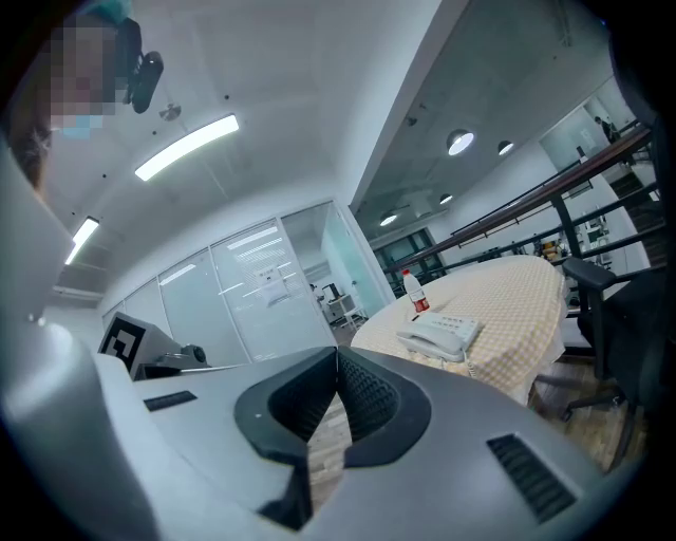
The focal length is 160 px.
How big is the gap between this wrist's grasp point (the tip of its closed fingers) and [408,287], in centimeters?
61.1

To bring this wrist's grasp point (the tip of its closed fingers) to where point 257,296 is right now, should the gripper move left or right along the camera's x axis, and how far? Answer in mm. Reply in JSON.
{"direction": "left", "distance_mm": 1036}

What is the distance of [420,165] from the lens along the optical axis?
3.91 meters

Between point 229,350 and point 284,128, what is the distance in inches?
126.64

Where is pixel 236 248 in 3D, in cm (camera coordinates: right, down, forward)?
(-141.2, -29.9, 201.3)

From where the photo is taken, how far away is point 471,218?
4.62m

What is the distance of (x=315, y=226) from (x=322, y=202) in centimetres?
66.1

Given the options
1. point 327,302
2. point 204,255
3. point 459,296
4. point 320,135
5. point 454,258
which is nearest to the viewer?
point 459,296

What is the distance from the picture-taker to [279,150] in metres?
2.20

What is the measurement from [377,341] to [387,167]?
4.39 metres

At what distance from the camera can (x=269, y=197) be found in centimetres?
221.1

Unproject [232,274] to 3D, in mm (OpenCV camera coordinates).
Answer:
(-1408, 55, 1942)

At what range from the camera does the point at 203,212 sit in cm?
200.2

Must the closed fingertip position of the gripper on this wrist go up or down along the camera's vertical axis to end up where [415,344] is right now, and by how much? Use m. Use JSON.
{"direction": "down", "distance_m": 0.156}

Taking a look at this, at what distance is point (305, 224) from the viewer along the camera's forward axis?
106.04 inches

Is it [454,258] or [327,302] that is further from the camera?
[454,258]

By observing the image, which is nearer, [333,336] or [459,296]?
[459,296]

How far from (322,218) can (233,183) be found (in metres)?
1.61

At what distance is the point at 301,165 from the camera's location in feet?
7.78

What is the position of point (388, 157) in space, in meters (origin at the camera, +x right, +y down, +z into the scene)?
(1.238, -2.704, 3.282)

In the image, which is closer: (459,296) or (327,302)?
(459,296)

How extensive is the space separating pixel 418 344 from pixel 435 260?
7.07 metres

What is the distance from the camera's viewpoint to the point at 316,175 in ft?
7.84

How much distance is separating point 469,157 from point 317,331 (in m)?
6.24

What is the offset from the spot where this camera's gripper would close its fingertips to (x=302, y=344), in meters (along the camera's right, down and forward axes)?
(-0.435, 0.917, 1.825)

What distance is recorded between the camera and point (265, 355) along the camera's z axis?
182.4cm

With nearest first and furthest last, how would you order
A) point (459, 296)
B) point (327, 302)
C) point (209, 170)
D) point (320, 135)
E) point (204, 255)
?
point (459, 296) → point (209, 170) → point (204, 255) → point (320, 135) → point (327, 302)
